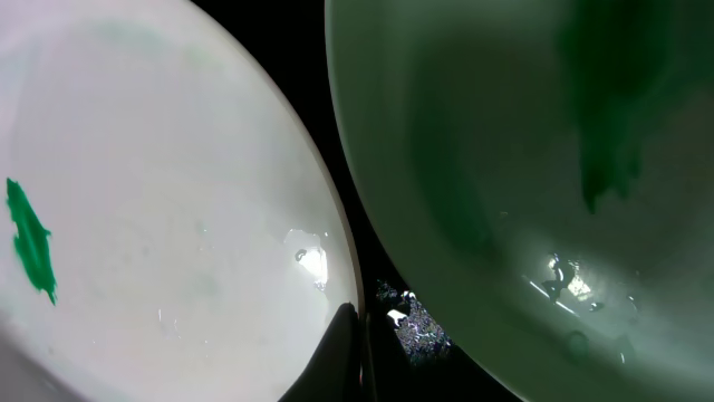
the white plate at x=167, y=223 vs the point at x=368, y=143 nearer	point at x=368, y=143
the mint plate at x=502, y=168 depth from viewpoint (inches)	3.4
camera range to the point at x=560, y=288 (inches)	3.5
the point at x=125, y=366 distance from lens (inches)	5.7
